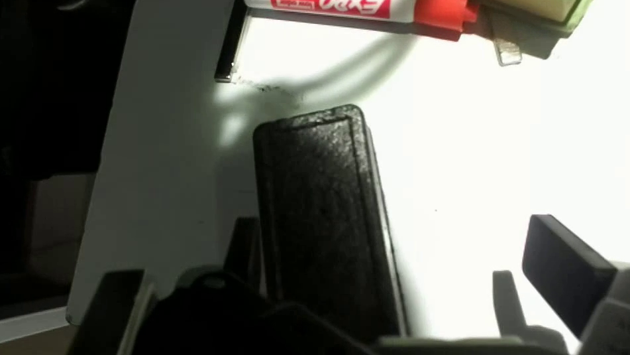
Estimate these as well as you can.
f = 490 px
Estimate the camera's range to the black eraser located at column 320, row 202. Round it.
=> Approximately 8 inches
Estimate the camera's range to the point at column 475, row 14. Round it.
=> Approximately 9 inches
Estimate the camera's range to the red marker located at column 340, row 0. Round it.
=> Approximately 9 inches
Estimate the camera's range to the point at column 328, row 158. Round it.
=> Approximately 8 inches
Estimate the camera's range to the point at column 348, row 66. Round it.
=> Approximately 10 inches
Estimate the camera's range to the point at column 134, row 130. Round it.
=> Approximately 11 inches
